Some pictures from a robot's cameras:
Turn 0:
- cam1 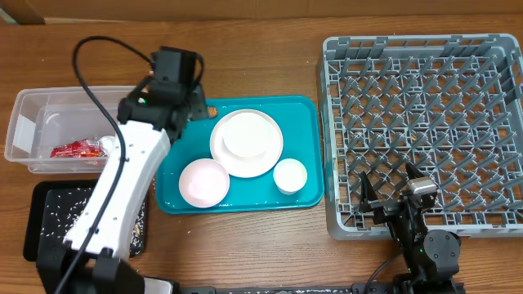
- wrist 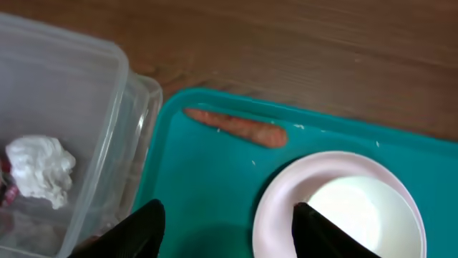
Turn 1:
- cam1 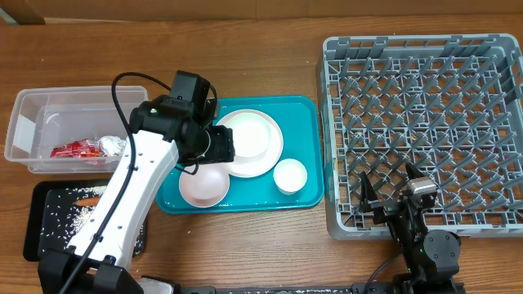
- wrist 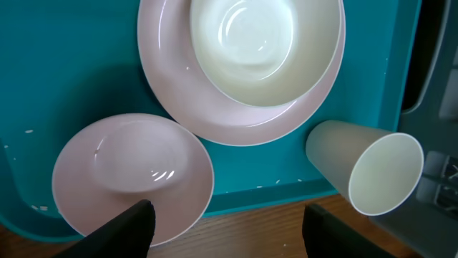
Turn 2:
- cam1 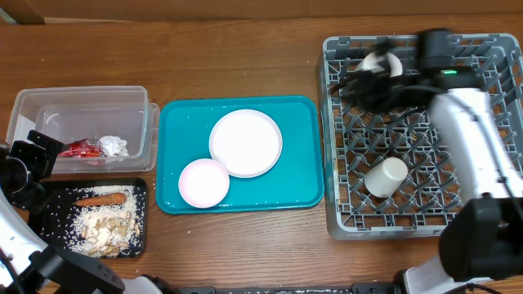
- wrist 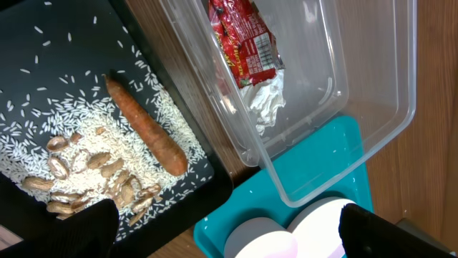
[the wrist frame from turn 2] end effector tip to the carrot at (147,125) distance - 6.7 inches
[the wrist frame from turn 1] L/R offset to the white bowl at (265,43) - Right 1.3 inches
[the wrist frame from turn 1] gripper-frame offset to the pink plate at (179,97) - Left 1.7 inches; up 0.3 inches; forward 5.0 inches
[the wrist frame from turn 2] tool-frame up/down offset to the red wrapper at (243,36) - Up 2.1 inches
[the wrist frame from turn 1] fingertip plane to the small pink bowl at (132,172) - 4.1 inches
